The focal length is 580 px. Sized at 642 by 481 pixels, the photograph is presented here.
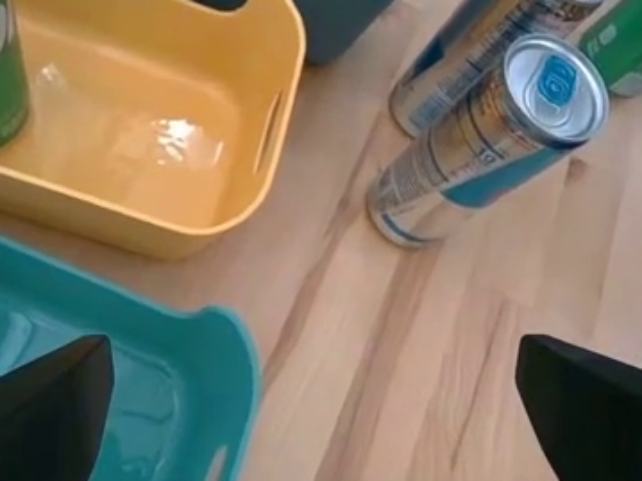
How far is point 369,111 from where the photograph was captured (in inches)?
15.61

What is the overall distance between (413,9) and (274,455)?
13.11 inches

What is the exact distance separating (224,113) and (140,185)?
0.229 feet

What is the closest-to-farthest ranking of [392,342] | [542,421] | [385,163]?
[542,421], [392,342], [385,163]

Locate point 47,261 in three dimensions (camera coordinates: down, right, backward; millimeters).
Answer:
(9, -119, -241)

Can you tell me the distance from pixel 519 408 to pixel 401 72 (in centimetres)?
23.7

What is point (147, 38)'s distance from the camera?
33.1cm

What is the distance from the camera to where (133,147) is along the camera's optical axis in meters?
0.33

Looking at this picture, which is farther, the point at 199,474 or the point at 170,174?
the point at 170,174

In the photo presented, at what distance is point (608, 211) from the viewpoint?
44.1 centimetres

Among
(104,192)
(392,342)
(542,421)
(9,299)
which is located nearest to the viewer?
(542,421)

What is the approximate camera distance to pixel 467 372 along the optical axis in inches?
13.91

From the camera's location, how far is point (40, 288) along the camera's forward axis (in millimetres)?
262

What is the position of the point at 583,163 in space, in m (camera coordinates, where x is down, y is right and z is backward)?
(-0.057, 0.193, -0.449)

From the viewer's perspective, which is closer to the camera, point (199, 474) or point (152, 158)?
point (199, 474)

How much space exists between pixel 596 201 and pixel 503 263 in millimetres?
105

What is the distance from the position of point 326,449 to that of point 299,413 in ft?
0.08

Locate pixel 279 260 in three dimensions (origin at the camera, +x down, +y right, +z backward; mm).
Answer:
(12, -25, -336)

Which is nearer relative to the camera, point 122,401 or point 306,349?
point 122,401

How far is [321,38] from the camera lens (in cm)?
35.3

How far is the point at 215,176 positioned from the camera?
0.34 metres

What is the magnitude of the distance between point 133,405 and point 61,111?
16.8cm

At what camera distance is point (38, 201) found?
245mm
